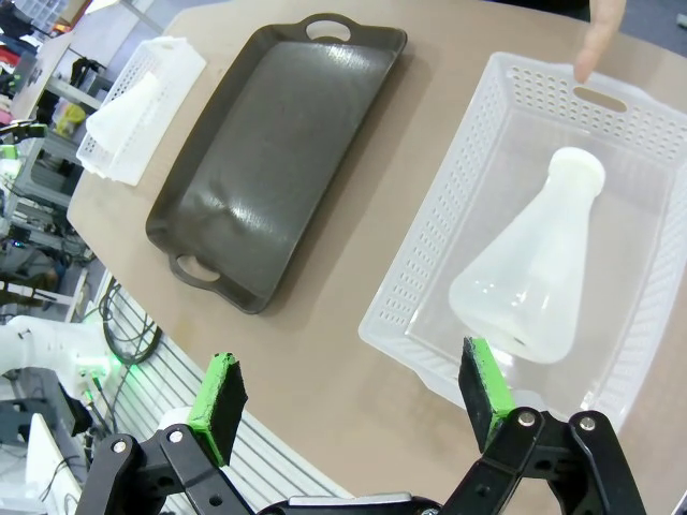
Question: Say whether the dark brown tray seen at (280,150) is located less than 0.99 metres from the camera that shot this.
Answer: yes

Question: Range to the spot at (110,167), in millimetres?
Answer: In camera coordinates, the spot at (110,167) has a depth of 563 millimetres.

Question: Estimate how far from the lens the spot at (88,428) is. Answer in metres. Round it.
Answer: The spot at (88,428) has a depth from the camera of 0.77 metres.

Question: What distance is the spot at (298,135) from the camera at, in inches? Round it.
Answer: Along the camera's viewing axis, the spot at (298,135) is 19 inches out.

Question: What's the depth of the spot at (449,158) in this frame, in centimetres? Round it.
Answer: The z-distance from the camera to the spot at (449,158) is 31 centimetres.

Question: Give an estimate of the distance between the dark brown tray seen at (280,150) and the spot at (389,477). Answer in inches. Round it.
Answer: The dark brown tray seen at (280,150) and the spot at (389,477) are 16 inches apart.

